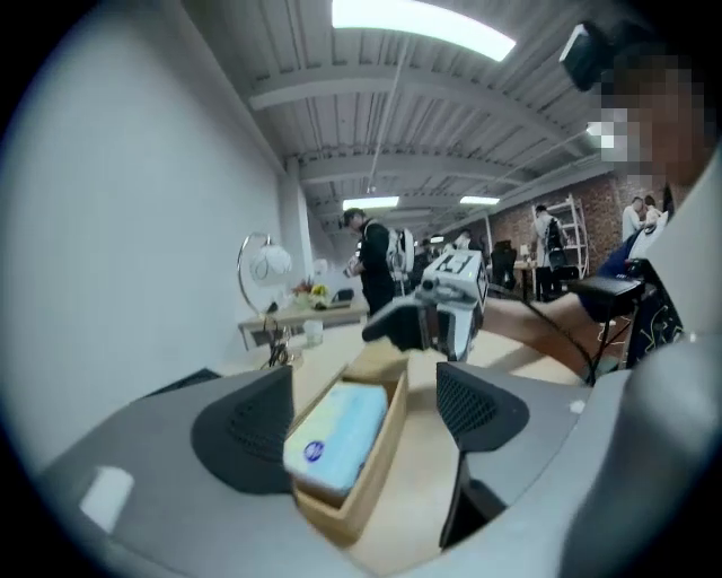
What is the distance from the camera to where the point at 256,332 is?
3.902ft

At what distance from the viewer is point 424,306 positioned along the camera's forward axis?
235mm

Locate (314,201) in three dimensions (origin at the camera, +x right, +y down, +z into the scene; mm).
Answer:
(-1198, -2140, 3892)

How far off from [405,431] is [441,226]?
5.495 metres

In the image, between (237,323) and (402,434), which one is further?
(237,323)

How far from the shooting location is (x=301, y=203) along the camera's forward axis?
246.7 cm

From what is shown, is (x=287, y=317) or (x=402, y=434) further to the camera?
(x=287, y=317)

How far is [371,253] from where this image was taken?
1.393 metres

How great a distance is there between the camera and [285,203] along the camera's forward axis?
91.44 inches

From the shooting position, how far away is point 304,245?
2.411 metres

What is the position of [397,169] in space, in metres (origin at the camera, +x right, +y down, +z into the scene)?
(0.612, -2.045, 2.588)

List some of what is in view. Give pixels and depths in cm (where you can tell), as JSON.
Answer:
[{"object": "tissue pack", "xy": [340, 435], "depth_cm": 14.0}, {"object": "container", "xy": [381, 475]}]

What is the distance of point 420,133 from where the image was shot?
2043mm

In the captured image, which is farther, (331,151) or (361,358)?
(331,151)

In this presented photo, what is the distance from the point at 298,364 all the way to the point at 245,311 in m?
1.162

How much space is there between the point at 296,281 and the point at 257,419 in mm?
2514

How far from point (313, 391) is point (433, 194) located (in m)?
4.998

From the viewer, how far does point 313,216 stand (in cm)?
401.6
